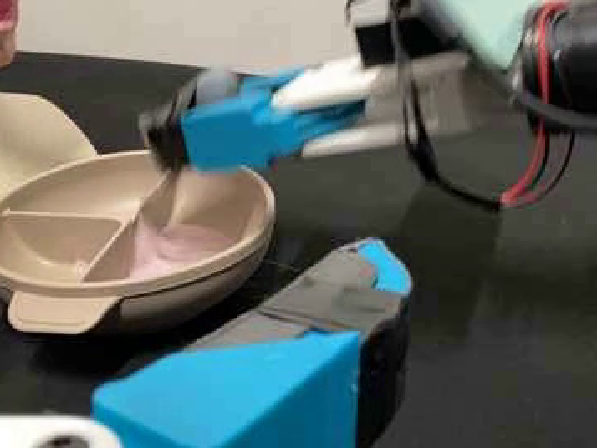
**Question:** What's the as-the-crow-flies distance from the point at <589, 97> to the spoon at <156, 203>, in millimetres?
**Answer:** They're about 262mm apart.

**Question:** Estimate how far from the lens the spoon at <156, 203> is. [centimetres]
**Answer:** Its depth is about 45.6cm.

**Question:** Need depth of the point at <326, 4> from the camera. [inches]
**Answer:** Looks like 27.8in.

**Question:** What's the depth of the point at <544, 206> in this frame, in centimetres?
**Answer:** It's 50.2cm away.

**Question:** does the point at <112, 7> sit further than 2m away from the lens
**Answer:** nope

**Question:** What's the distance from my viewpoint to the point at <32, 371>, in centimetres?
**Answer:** Looks like 37.3cm.

